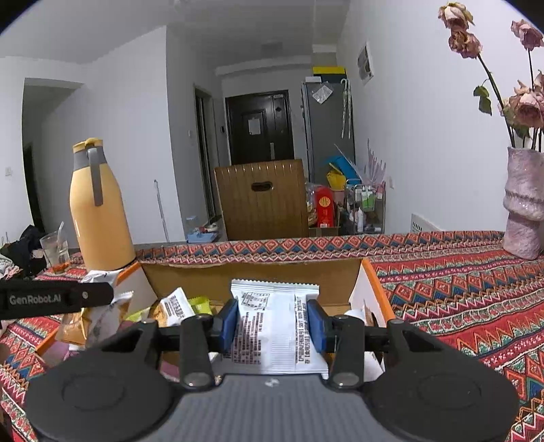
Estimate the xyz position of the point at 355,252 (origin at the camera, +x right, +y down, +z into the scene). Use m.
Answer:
(0.165, 0.014, 0.490)

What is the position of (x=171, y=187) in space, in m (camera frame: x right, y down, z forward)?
(-1.117, -0.634, 2.580)

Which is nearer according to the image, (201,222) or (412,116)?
(412,116)

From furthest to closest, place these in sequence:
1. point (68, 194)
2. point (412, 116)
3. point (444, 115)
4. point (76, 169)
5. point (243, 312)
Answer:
1. point (68, 194)
2. point (412, 116)
3. point (444, 115)
4. point (76, 169)
5. point (243, 312)

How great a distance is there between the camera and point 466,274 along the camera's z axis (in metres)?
0.35

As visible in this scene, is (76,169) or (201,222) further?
(201,222)

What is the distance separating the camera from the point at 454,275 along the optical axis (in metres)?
0.35

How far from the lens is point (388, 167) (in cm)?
166.4

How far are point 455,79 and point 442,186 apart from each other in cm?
49.9

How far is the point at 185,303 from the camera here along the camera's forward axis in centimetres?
28.2

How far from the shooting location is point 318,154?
2.74 m

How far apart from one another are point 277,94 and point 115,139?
2965 mm

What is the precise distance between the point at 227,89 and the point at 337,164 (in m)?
3.00

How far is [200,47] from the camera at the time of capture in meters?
2.79

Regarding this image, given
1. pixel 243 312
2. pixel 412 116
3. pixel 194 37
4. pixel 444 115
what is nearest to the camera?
pixel 243 312

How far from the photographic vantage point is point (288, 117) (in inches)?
165.48

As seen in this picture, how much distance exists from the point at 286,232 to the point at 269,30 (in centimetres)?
313.2

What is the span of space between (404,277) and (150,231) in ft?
9.70

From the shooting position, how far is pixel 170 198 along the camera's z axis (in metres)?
2.62

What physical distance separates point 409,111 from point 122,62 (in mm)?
3061

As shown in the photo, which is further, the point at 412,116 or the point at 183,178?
the point at 183,178

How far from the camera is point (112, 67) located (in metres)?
2.03

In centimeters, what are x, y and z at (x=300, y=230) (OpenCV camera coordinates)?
(12.4, -6.8, 113.6)
